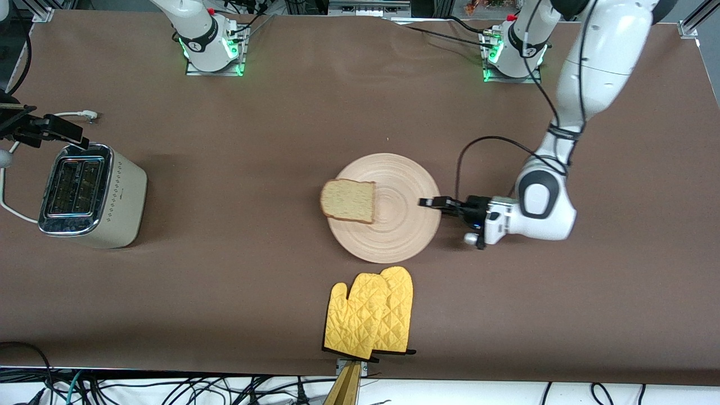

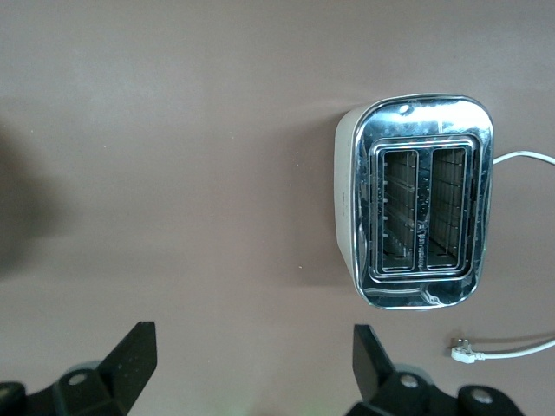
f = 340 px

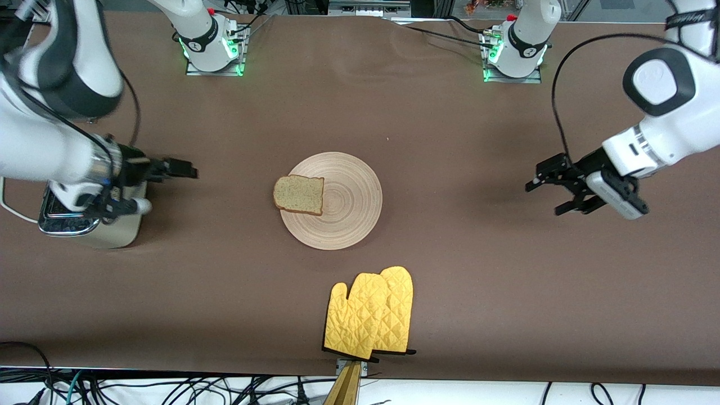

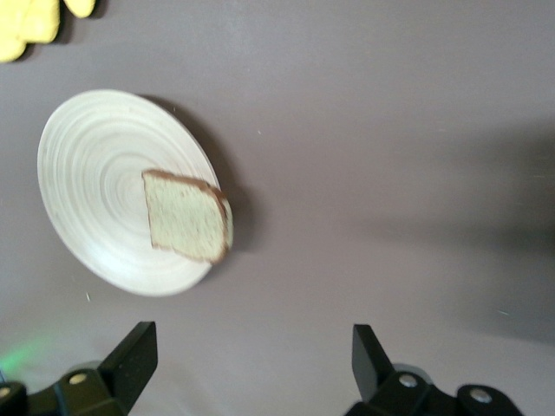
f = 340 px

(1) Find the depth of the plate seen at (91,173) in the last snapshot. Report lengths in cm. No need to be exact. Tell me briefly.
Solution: The depth is 50 cm.
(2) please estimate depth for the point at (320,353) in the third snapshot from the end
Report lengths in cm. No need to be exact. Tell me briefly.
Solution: I'd say 62 cm.
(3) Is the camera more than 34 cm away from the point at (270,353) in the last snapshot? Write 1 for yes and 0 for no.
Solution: 1
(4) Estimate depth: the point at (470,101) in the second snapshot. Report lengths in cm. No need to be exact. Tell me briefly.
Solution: I'd estimate 35 cm.
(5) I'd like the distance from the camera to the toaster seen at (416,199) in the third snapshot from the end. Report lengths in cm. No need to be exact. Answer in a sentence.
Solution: The toaster seen at (416,199) in the third snapshot from the end sits about 38 cm away.
